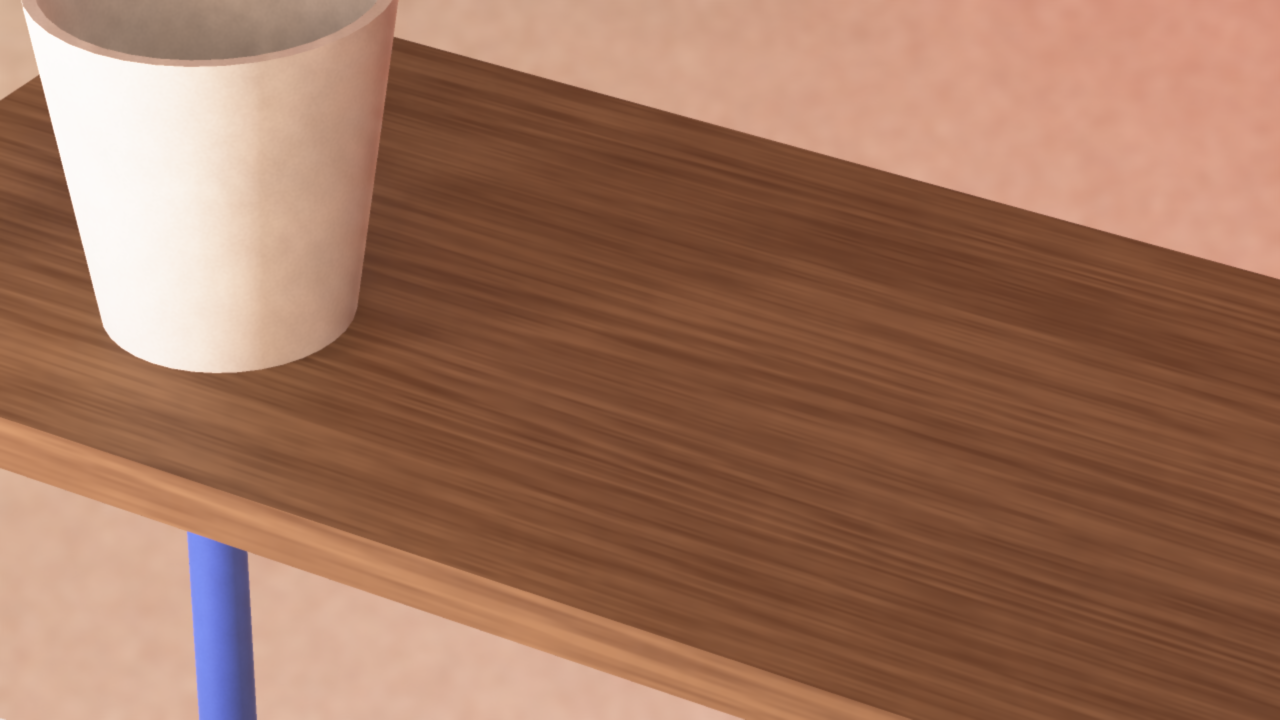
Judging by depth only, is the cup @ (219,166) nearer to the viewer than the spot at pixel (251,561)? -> yes
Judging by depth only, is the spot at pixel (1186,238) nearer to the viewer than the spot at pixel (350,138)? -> no
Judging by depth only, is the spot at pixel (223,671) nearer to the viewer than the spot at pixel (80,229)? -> no
